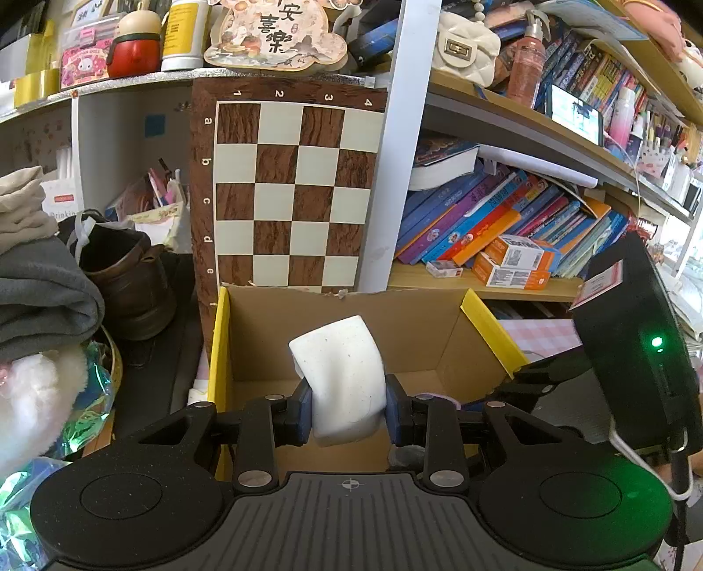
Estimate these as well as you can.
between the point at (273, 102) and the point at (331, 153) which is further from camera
The point at (331, 153)
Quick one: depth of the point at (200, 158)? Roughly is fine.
21 cm
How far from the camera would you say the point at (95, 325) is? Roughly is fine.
20 cm
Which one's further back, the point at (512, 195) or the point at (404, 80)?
The point at (512, 195)
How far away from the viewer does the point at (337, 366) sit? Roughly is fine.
14 cm
